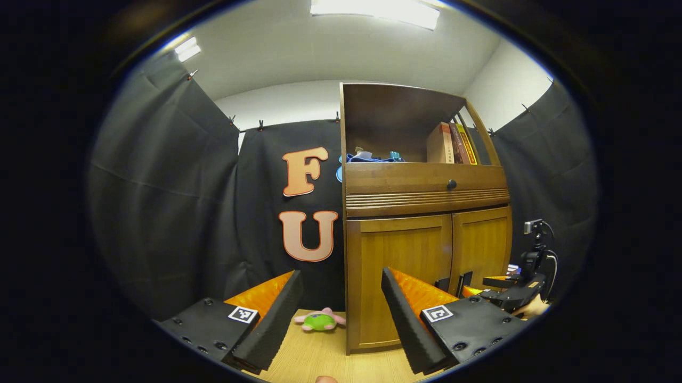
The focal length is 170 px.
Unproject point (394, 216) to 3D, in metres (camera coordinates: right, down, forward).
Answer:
(0.126, 0.062, 0.380)

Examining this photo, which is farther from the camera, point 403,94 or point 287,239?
point 287,239

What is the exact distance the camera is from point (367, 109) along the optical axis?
2.337ft

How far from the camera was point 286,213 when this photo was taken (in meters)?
0.882

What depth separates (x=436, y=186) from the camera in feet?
1.264

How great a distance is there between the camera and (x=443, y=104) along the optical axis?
61.5 cm

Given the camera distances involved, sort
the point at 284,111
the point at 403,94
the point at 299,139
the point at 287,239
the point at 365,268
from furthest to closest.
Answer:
the point at 284,111
the point at 299,139
the point at 287,239
the point at 403,94
the point at 365,268

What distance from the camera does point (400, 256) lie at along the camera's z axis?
36.1 cm

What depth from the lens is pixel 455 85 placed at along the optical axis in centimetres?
157.8

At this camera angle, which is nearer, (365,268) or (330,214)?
(365,268)

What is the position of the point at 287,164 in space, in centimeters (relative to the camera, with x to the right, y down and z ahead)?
(-31.2, -19.2, 97.1)

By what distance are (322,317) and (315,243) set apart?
1.443ft

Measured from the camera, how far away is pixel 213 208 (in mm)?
668

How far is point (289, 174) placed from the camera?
37.46 inches

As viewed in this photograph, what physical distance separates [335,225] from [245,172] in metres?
0.652

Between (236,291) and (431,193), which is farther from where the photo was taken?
(236,291)

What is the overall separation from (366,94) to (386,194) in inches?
21.50

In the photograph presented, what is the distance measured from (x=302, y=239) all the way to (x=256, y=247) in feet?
0.896

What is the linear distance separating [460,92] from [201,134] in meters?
3.123

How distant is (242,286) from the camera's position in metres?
0.656

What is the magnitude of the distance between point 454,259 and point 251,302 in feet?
1.489

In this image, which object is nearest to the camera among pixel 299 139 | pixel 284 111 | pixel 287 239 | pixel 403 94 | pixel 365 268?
pixel 365 268

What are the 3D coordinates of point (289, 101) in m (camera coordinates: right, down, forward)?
(-0.635, -1.306, 1.785)
